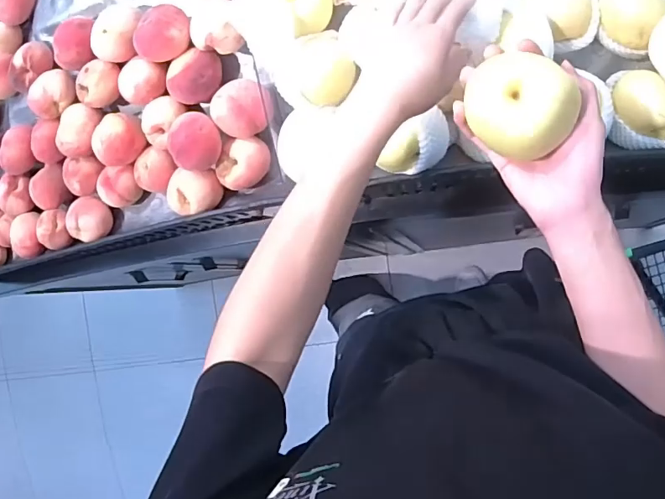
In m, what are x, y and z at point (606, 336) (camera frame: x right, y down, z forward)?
(0.228, 0.070, 0.384)

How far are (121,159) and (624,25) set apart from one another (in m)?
0.68

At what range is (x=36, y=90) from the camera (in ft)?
2.14

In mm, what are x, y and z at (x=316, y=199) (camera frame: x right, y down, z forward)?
(-13, -40, 417)

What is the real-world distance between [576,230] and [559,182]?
41 mm

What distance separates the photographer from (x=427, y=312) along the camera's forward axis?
0.56 meters

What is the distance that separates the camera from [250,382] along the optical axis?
36.7 centimetres

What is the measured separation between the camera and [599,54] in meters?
0.58

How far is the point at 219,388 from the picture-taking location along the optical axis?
367mm

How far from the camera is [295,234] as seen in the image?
41.3 centimetres

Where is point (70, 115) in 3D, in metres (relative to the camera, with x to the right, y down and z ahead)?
(-0.385, -0.201, 0.670)

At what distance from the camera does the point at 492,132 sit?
0.36 m

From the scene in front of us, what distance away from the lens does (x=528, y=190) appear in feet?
1.30

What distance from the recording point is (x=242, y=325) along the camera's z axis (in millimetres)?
402

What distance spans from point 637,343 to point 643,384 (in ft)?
0.12

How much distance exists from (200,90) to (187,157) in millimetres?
91

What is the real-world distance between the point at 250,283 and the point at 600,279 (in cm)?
28.6
